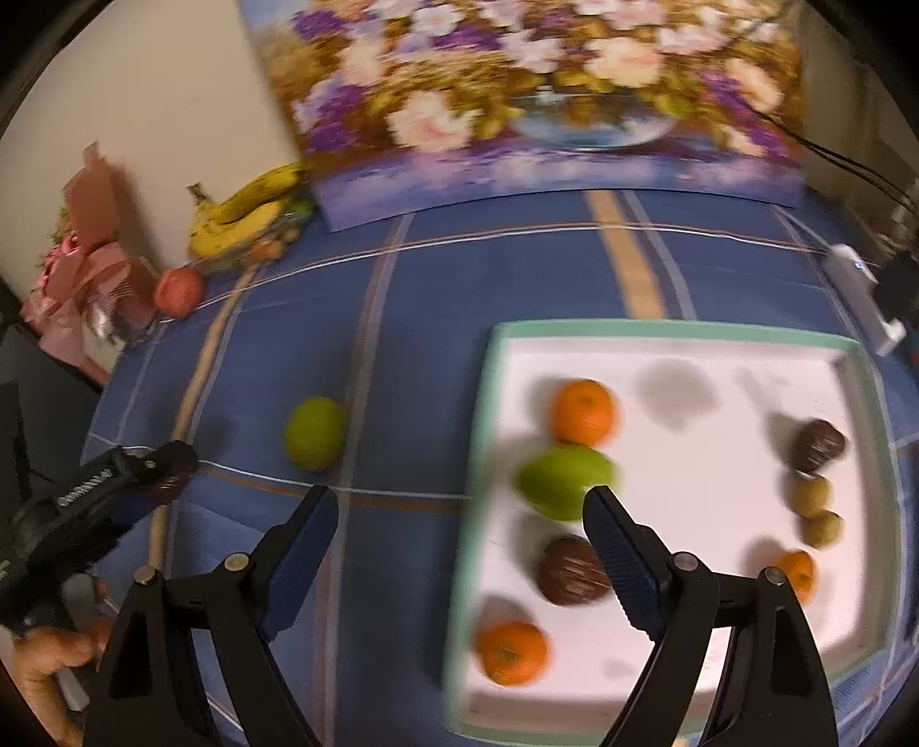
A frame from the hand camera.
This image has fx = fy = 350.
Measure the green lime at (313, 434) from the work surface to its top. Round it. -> About 3 centimetres
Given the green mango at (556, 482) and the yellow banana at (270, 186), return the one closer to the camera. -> The green mango
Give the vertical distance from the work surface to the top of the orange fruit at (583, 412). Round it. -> About 3 centimetres
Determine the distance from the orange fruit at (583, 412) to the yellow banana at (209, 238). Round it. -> About 49 centimetres
